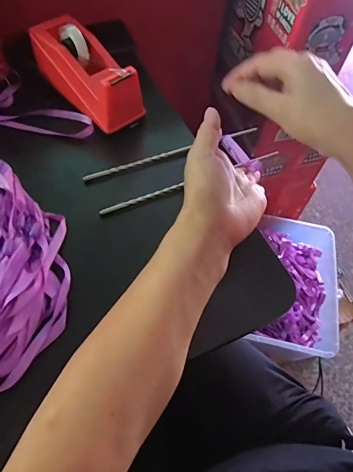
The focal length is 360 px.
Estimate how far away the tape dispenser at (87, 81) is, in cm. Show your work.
Opposite edges: (33, 26), (139, 119)
Real span ≈ 17.0 cm
Span in the image = sqrt((139 - 33)^2 + (119 - 26)^2) = 141 px
Distance from the camera = focal length * real span / span in the image = 360 * 17.0 / 141 = 43.4 cm
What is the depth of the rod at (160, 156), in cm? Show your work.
Opposite edges: (82, 180), (258, 128)
Real span ≈ 22.0 cm
Span in the image = sqrt((258 - 82)^2 + (180 - 128)^2) = 184 px
Distance from the camera = focal length * real span / span in the image = 360 * 22.0 / 184 = 43.0 cm
